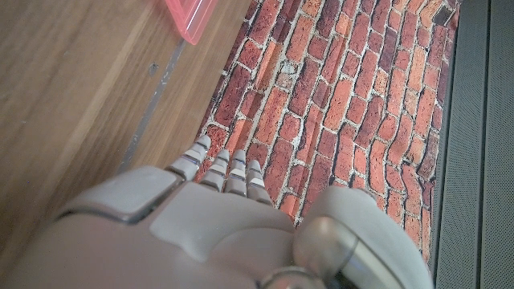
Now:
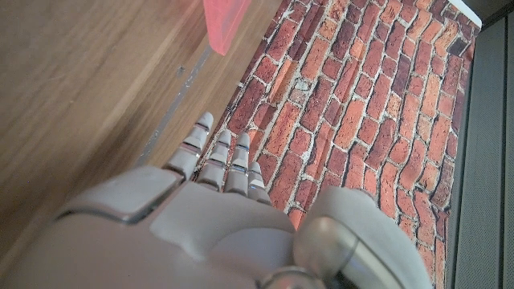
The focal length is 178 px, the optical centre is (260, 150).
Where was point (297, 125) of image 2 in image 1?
[286, 111]
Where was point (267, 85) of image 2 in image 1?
[252, 71]
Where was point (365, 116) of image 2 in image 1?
[353, 95]
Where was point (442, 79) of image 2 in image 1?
[427, 50]
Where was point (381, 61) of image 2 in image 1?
[367, 36]
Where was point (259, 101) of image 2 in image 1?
[245, 89]
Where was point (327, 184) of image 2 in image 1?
[318, 167]
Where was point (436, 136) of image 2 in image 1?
[422, 109]
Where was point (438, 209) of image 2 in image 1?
[425, 180]
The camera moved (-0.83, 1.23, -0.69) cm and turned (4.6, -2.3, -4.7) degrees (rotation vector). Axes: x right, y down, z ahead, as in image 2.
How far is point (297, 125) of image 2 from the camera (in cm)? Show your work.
Same point in image 1: (286, 111)
Lens distortion: small
Without the rotation = (286, 111) rotated by (-4.6, 2.3, 4.7) degrees = (295, 128)
Parallax in y = 128 - 125 = 3 px, too small to triangulate
Estimated depth: about 58.6 cm
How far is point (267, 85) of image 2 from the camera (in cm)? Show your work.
Same point in image 1: (252, 71)
Lens distortion: small, but non-square pixels can throw off triangulation
Estimated depth: about 59.8 cm
